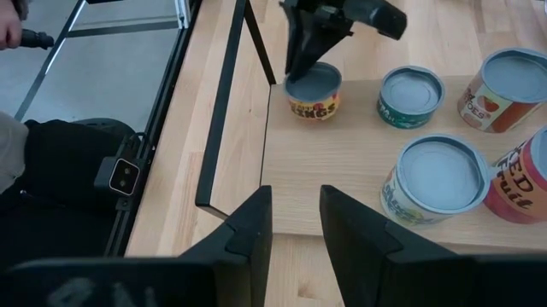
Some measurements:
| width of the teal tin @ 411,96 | 2.5in |
